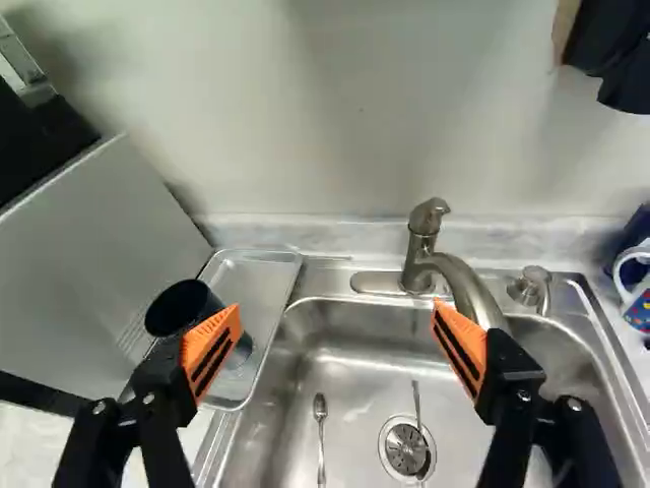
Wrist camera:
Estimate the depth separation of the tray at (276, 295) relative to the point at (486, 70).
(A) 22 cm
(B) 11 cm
(A)

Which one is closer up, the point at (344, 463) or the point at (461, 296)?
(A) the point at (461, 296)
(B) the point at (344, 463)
(A)

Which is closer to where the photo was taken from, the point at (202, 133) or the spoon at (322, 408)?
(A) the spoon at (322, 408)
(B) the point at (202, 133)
(B)

